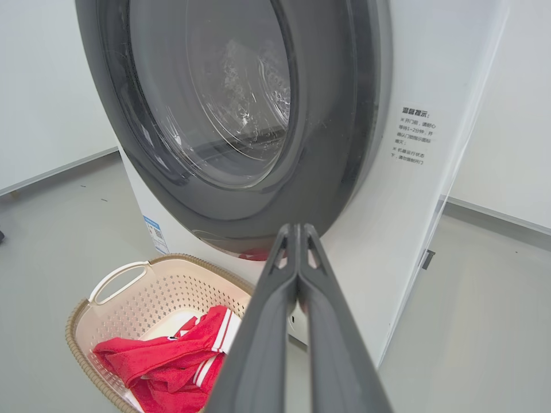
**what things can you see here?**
washing machine, laundry basket, red and white clothing, gripper, grey floor

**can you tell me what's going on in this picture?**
a gripper is in front of a white washing machine, with a basket of red and white clothing on the floor beside it.

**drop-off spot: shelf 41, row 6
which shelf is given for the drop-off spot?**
the drop-off spot is on shelf 41.

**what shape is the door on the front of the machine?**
round

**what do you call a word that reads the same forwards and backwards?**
a palindrome

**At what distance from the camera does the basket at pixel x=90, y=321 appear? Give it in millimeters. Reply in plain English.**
Seen from the camera, the basket at pixel x=90, y=321 lies at a depth of 438 millimeters.

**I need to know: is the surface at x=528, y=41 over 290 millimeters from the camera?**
Yes

